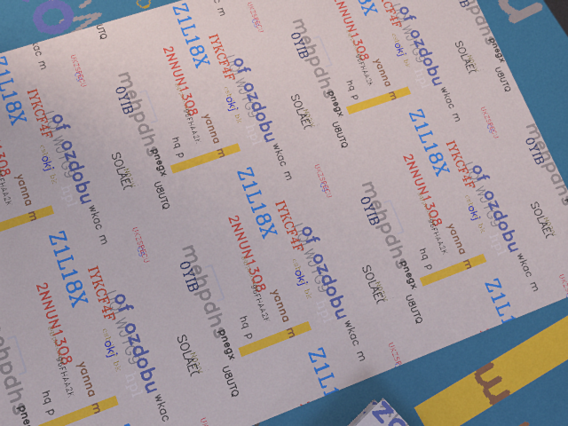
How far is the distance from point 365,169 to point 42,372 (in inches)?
7.06

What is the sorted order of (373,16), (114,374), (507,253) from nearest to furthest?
(114,374) → (507,253) → (373,16)

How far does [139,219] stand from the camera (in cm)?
37.5

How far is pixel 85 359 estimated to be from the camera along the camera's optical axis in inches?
14.03

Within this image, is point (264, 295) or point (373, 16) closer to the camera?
point (264, 295)

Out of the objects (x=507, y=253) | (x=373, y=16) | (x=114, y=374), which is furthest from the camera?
(x=373, y=16)

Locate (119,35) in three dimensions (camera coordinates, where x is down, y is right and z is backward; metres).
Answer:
(-0.089, -0.083, -0.398)

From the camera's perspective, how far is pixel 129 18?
1.316 feet

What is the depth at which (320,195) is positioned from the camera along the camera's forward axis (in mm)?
388

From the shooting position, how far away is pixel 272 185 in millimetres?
387

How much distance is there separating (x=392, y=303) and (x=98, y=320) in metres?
0.137

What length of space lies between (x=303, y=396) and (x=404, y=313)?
0.204ft

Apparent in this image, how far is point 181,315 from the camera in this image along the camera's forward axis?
366mm

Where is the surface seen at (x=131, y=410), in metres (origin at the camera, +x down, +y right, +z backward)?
(0.088, -0.068, -0.353)

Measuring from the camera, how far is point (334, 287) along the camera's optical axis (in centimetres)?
37.7

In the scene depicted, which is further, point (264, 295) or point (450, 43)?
point (450, 43)

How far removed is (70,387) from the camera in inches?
13.89

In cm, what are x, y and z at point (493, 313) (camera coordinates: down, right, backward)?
(4.9, 10.1, -38.2)

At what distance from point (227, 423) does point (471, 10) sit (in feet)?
0.814

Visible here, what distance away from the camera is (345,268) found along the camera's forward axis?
380 millimetres

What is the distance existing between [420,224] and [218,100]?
0.385 ft

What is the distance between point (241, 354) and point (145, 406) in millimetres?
49

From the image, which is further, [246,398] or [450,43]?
[450,43]
